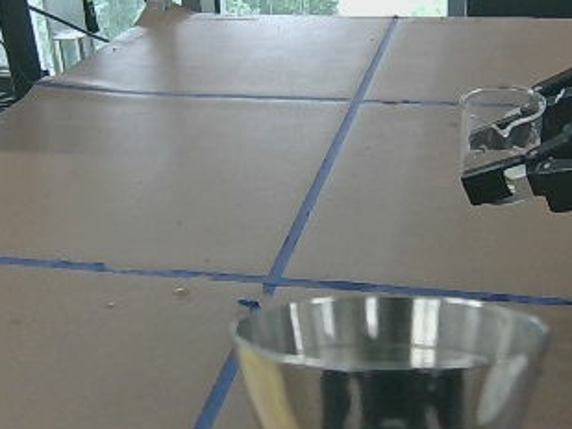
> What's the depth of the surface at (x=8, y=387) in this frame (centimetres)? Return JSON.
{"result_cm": 53.5}
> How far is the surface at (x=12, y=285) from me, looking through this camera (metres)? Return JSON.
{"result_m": 0.646}
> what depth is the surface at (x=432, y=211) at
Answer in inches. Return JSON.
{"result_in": 28.3}
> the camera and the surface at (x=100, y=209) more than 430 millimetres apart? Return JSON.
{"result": true}
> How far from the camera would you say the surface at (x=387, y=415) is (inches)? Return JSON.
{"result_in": 7.1}
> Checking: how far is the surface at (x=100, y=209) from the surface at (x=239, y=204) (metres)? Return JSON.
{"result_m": 0.121}
